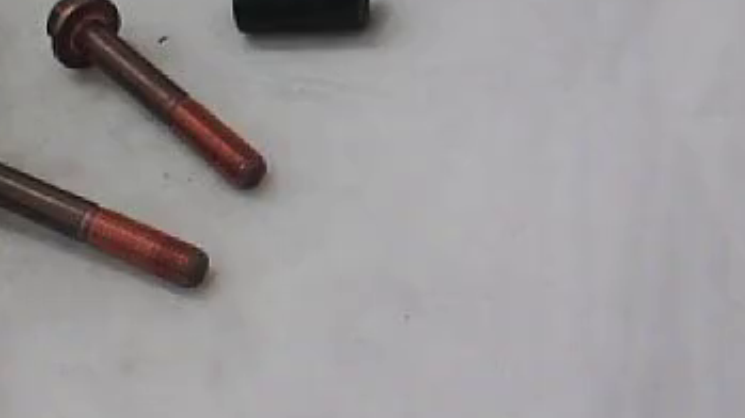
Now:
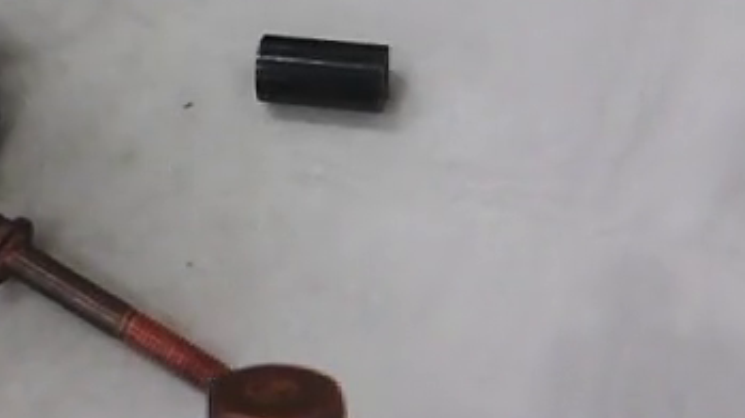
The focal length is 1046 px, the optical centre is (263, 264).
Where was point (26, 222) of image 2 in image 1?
out of view
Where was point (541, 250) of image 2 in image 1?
[546, 130]
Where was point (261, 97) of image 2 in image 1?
[240, 29]
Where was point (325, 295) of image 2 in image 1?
[315, 190]
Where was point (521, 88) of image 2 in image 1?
[504, 3]
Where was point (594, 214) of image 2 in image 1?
[598, 95]
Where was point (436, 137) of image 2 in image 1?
[422, 49]
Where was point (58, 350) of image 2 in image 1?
[16, 267]
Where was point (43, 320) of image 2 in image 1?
[1, 241]
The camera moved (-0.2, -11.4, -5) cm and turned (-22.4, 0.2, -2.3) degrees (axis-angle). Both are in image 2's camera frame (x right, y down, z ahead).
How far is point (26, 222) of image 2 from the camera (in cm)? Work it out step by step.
In image 1: out of view, so can't triangulate
Estimated depth ≈ 26.7 cm
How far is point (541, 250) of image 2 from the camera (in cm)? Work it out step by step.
In image 1: (546, 130)
Lens distortion: small
Corrected for the turn = (546, 130) rotated by (22.4, -0.2, 2.3) degrees = (596, -318)
Shift in y = -318 − 250 = -568 px
Pixels from centre = -318 − 264 = -582 px
Depth = (focal length × move down − pixels from centre × move ahead) / shift = (1046 × (-11.4) − (-582) × (-5)) / (-568) = (-11924.4 − 2910) / (-568) = -14834.4 / (-568) = 26.1 cm
